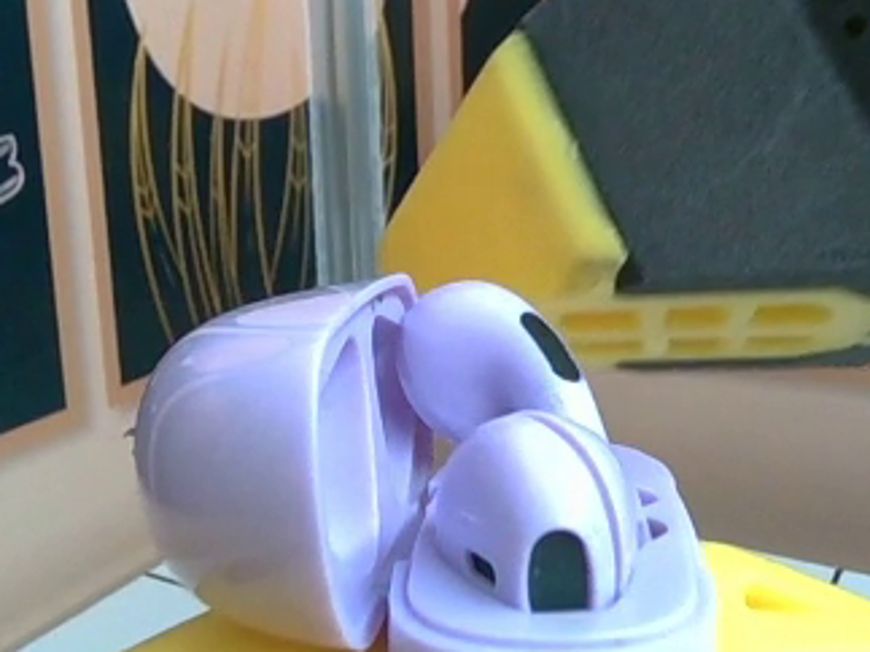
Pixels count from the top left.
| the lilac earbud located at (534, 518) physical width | 13 millimeters |
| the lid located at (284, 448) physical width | 20 millimeters |
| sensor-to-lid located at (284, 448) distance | 65 millimeters |
